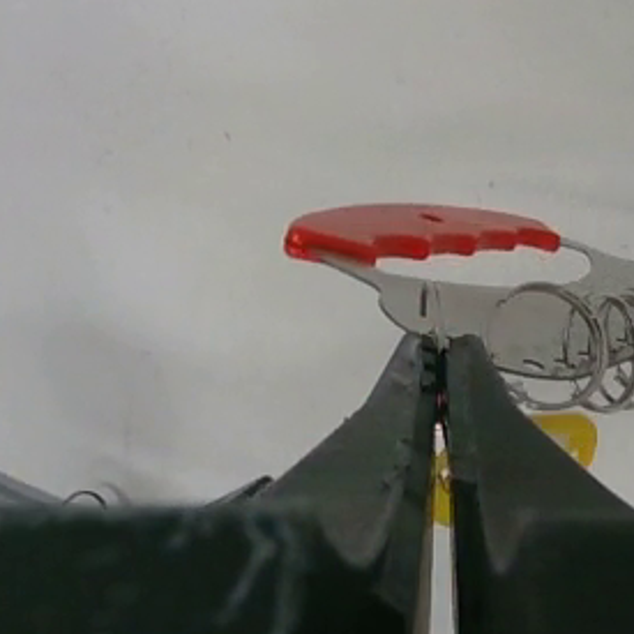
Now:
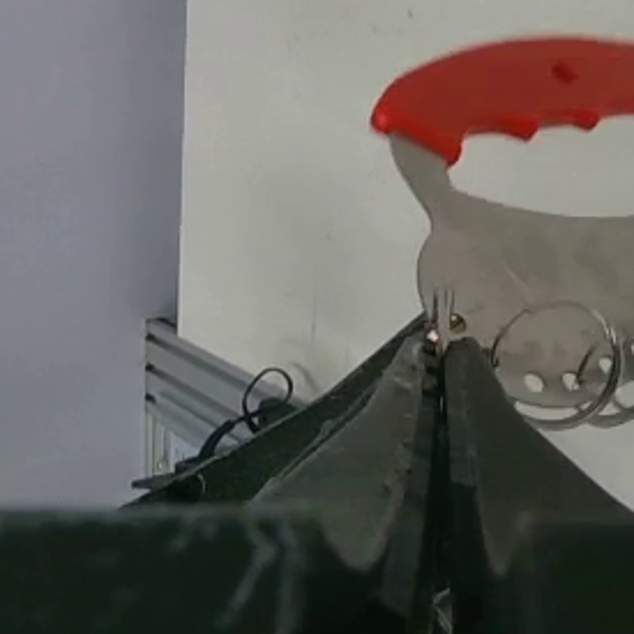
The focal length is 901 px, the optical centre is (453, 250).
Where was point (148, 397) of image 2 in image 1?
out of view
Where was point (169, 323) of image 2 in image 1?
out of view
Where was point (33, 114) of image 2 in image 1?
out of view
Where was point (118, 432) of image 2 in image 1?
out of view
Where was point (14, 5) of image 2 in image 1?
out of view
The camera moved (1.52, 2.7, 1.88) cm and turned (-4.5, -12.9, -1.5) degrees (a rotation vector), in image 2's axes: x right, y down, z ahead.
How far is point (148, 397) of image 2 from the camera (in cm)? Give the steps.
Same point in image 1: out of view, so can't triangulate
Depth by eye ≈ 85.2 cm
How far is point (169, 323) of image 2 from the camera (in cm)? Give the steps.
Same point in image 1: out of view, so can't triangulate
Depth by eye ≈ 84.1 cm
